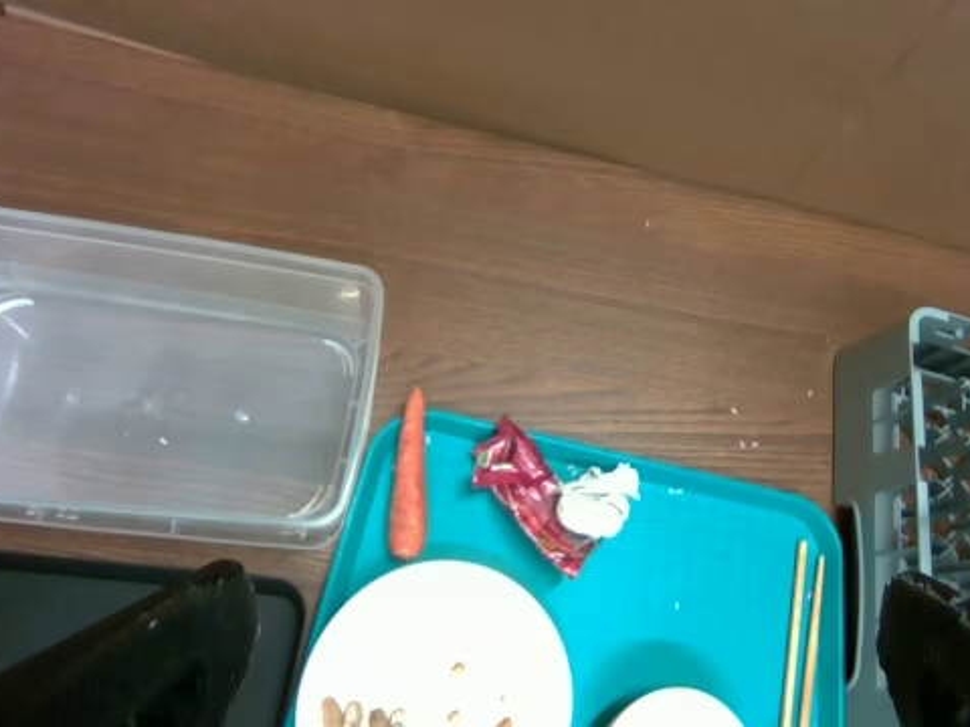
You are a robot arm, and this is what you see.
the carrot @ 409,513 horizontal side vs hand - Left.
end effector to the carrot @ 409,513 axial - 31.4 cm.
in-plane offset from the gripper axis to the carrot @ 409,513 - Left 11.8 cm; down 23.7 cm.
